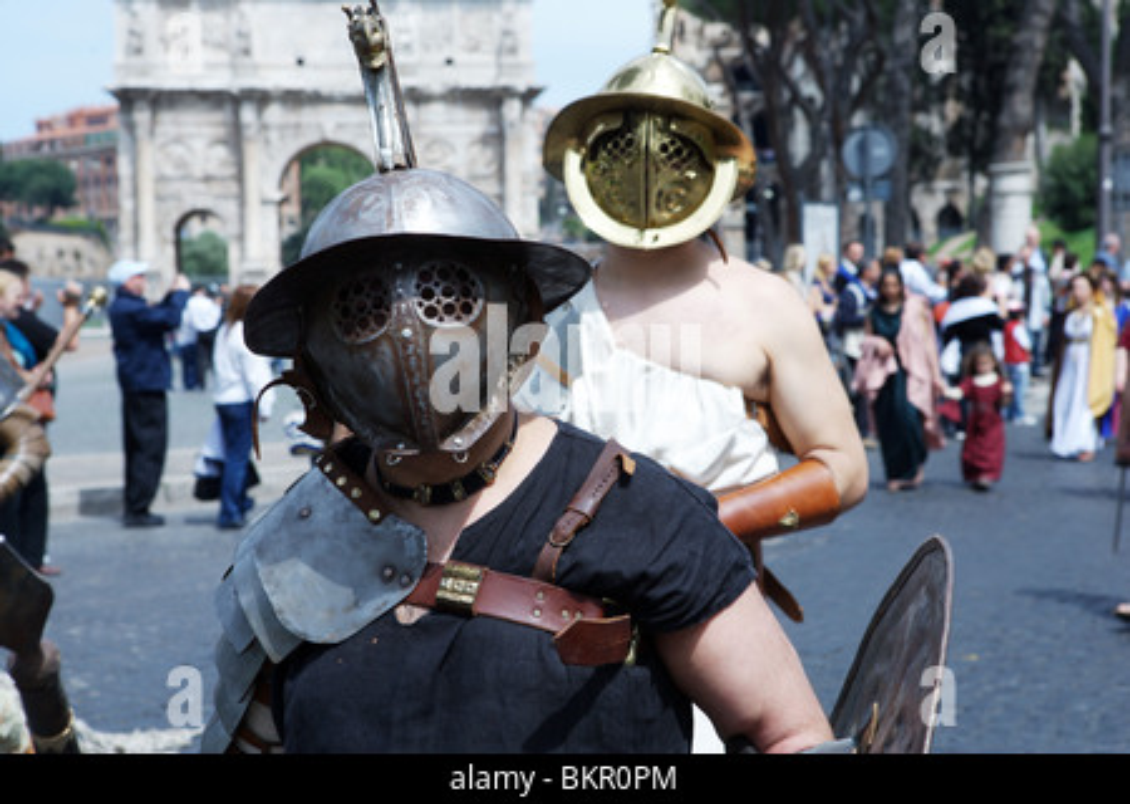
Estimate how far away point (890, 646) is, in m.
1.917
